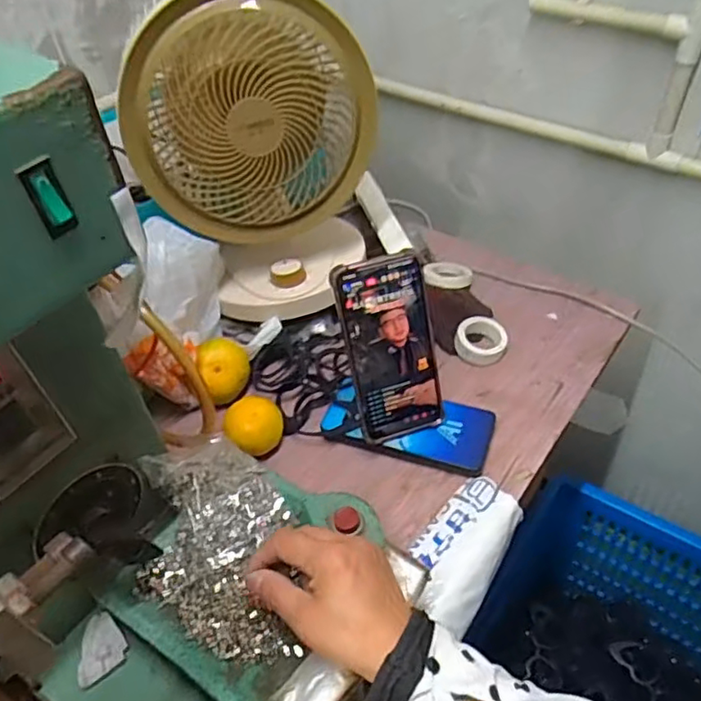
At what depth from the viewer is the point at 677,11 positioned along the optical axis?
2.127 ft

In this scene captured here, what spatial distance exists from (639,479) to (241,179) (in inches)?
40.11

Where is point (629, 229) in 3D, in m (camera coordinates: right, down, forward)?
(0.401, -0.172, 0.870)

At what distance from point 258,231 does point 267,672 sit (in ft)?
1.374

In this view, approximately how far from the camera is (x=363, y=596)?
0.355 metres

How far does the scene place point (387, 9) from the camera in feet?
2.912

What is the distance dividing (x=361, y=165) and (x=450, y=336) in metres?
0.204

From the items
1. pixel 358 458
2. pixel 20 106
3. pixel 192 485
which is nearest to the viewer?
pixel 20 106

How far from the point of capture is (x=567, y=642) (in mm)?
925

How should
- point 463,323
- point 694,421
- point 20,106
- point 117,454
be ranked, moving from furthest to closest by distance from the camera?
point 694,421 > point 463,323 > point 117,454 > point 20,106

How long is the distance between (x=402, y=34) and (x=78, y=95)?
76.4cm

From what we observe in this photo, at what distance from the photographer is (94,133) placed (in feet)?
0.829

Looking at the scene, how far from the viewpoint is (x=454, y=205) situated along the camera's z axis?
1.017m

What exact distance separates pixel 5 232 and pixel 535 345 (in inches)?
21.41

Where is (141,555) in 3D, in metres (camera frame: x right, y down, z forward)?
(-0.138, 0.136, 0.399)

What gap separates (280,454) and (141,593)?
0.198 m

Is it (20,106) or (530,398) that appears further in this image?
(530,398)

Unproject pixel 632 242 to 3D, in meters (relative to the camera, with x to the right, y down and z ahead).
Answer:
(0.411, -0.156, 0.880)

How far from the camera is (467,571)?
0.492 m

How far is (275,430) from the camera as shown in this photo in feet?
1.906

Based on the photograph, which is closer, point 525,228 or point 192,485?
point 192,485

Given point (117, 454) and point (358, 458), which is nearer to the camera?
point (117, 454)

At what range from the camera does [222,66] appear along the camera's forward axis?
1.733ft
